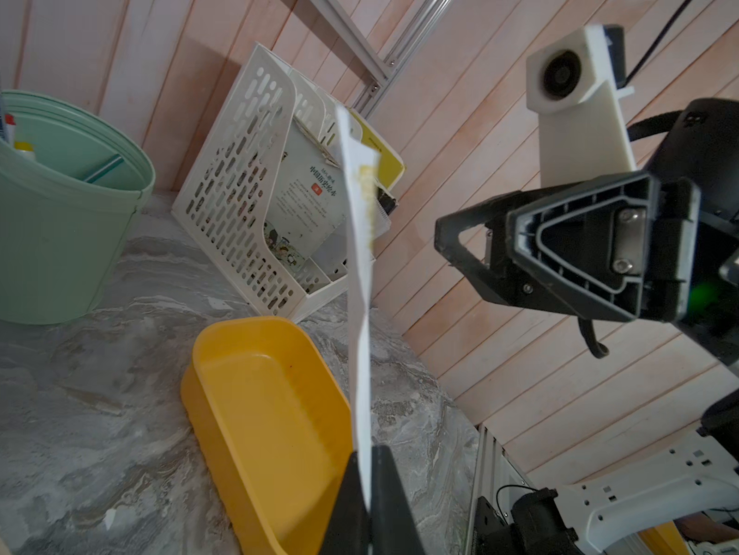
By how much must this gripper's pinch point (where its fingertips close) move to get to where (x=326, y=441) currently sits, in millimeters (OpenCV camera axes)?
(-53, 137, 284)

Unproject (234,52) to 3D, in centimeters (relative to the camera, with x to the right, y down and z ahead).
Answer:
(-20.3, -31.5, 47.3)

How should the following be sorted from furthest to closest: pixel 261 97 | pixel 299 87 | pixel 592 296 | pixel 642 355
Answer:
pixel 642 355
pixel 299 87
pixel 261 97
pixel 592 296

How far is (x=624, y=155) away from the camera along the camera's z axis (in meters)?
0.16

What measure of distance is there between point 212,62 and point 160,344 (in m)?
0.38

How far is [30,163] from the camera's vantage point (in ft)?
0.67

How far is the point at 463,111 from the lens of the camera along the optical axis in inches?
26.74

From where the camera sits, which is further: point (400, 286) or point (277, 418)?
point (400, 286)

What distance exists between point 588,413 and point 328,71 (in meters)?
0.86

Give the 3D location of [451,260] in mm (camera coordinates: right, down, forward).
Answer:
(51, -10, 194)

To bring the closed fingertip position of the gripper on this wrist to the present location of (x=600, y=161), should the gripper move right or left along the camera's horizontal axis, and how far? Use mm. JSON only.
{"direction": "right", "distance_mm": 123}

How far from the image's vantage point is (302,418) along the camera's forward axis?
390 millimetres

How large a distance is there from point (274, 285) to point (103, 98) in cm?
30.1

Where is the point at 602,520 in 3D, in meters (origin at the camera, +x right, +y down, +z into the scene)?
(0.292, 0.284, 0.380)

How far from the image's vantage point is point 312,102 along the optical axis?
0.46m

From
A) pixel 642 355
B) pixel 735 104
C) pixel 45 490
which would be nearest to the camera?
pixel 735 104

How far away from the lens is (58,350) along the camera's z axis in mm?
278

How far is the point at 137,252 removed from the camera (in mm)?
400

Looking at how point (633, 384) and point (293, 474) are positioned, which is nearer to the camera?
point (293, 474)

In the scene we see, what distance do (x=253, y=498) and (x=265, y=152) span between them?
0.37 meters

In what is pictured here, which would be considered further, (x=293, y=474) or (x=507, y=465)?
(x=507, y=465)

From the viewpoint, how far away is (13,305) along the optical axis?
259 mm

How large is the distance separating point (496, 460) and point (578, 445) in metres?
0.19

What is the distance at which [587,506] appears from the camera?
39.3cm

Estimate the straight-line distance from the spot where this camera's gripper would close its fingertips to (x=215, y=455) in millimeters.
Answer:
252

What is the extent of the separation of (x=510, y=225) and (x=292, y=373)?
344 millimetres

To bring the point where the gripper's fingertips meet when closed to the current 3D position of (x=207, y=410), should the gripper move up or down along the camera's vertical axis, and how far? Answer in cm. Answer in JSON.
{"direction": "down", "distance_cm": 5.9}
